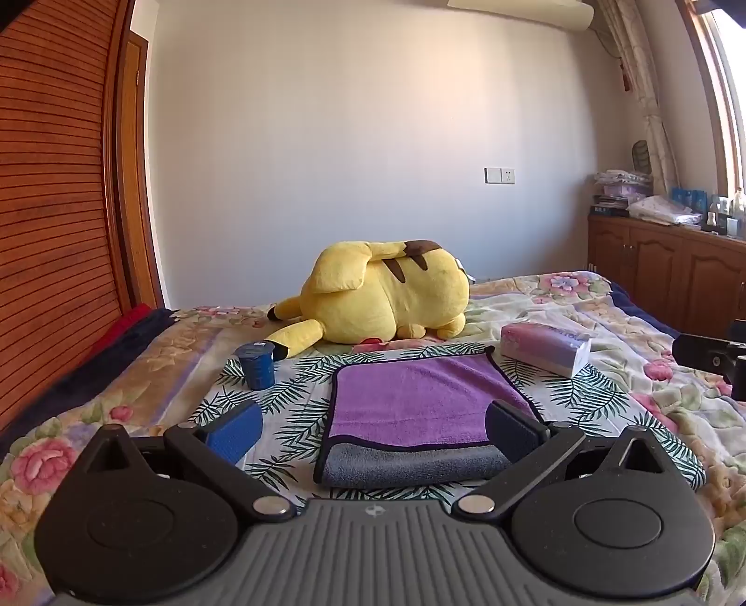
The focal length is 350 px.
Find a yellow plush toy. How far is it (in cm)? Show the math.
Location: (384, 291)
Edge pixels: (359, 241), (371, 337)
Size in the image = sqrt((371 - 359)**2 + (337 - 241)**2) = 97 px
Physical size ~ 21.6 cm
Distance = focal length * physical size / size in the image = 350 * 21.6 / 97 = 77.9 cm
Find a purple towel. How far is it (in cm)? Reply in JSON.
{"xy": [405, 422], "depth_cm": 44.5}
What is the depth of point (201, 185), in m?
1.59
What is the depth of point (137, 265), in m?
1.49
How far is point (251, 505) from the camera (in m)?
0.06
